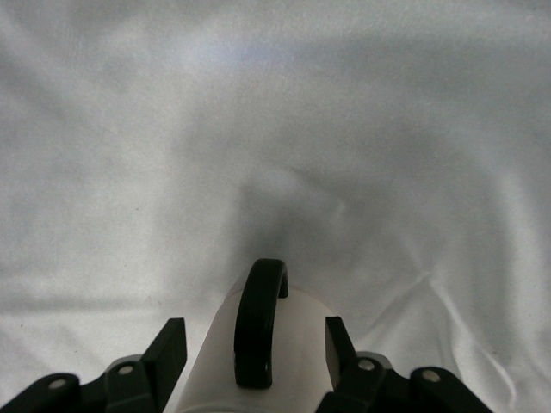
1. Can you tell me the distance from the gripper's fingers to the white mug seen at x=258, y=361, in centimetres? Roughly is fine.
approx. 4 centimetres
